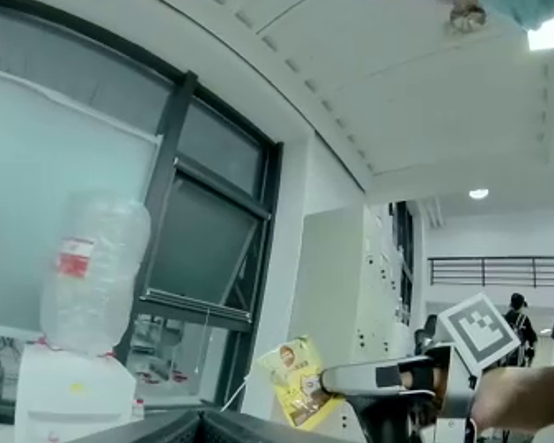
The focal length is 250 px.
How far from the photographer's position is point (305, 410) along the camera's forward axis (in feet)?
0.685

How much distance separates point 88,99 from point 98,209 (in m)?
1.107

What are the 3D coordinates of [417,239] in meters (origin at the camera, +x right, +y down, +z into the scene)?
(3.756, 0.324, 6.730)

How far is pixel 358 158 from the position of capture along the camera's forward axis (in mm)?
3043

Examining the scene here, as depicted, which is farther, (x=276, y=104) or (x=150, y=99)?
(x=276, y=104)

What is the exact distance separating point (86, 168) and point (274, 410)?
187.9 centimetres

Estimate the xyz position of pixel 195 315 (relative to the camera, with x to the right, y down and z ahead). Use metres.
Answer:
(-0.476, 0.557, 1.366)

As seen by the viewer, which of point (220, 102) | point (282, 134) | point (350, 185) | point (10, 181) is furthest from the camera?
point (350, 185)

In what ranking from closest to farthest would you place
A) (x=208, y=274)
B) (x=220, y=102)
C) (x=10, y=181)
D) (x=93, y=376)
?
(x=93, y=376) < (x=10, y=181) < (x=208, y=274) < (x=220, y=102)

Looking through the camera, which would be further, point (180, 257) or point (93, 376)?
point (180, 257)

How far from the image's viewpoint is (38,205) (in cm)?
85.7

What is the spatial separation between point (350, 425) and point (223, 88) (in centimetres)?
247.8

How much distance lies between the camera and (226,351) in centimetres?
173.8

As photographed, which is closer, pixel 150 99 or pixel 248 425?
pixel 248 425

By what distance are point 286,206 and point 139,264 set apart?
1.537m

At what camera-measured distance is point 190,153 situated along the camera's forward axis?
177.2cm

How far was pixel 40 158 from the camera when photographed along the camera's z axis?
90.3 centimetres

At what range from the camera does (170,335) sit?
1.728m

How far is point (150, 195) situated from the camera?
127.4 centimetres

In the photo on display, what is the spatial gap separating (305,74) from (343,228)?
1.381 metres

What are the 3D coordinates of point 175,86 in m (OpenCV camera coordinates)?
(-0.672, -1.037, 1.734)

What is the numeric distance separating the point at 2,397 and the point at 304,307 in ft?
6.125

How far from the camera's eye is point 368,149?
297.0 centimetres
